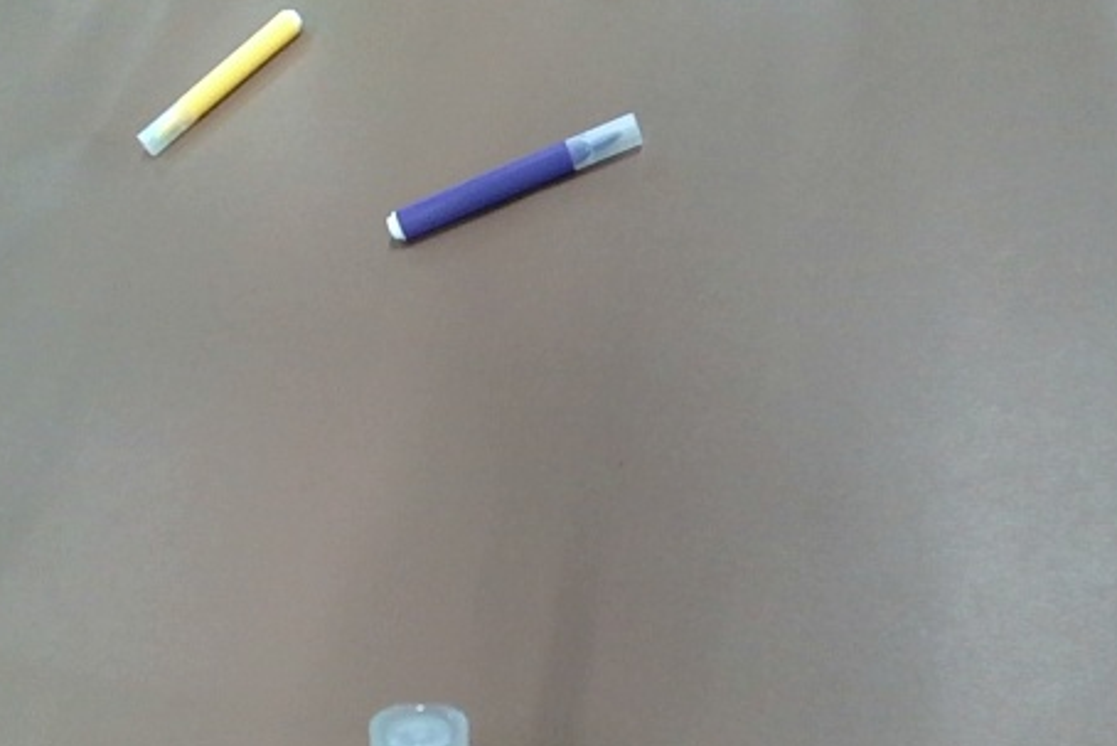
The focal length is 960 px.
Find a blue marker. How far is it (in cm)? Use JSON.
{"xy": [613, 139], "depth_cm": 45.7}
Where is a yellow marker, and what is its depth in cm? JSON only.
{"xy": [279, 30], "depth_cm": 60.3}
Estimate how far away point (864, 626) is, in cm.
31.2
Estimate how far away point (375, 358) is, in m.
0.45
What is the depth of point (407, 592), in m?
0.38
